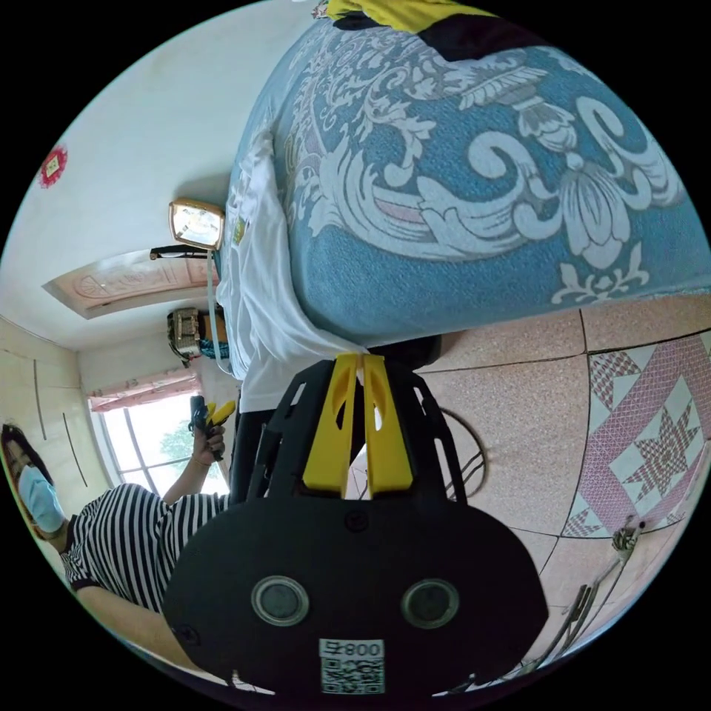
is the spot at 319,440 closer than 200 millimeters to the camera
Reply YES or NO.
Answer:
YES.
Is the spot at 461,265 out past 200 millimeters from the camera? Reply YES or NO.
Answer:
NO.
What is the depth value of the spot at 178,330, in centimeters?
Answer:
191.4 centimeters.
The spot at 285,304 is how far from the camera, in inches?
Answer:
7.0 inches.
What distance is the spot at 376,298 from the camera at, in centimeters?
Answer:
11.4 centimeters.
